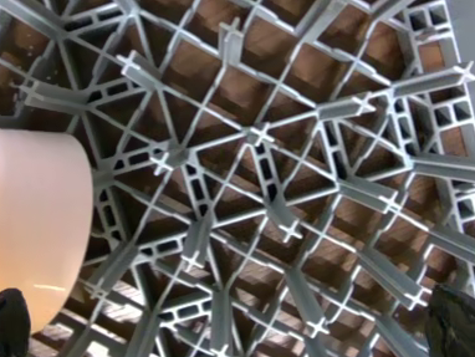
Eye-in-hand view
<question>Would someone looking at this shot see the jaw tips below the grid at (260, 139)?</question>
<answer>yep</answer>
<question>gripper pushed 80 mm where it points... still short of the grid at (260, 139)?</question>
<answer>yep</answer>
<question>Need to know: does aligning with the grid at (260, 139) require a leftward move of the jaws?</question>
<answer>nope</answer>
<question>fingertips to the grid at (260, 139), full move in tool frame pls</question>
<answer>right: 28 mm, down: 23 mm and forward: 193 mm</answer>
